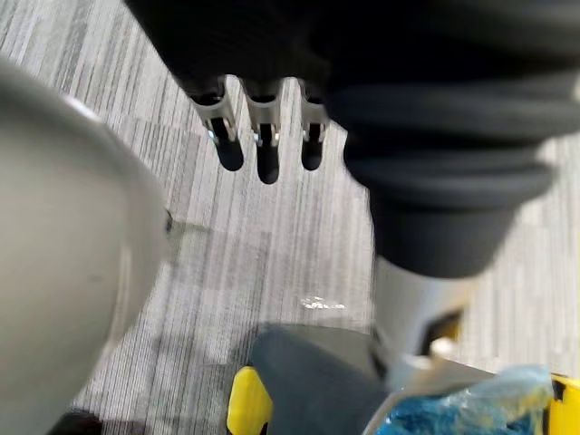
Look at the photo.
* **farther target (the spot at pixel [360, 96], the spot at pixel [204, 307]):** The spot at pixel [204, 307].
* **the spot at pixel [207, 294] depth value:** 19.8 in.
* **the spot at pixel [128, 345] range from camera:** 17.6 in.
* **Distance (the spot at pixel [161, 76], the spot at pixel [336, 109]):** 22.3 in.
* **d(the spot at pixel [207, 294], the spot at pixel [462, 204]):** 19.7 in.
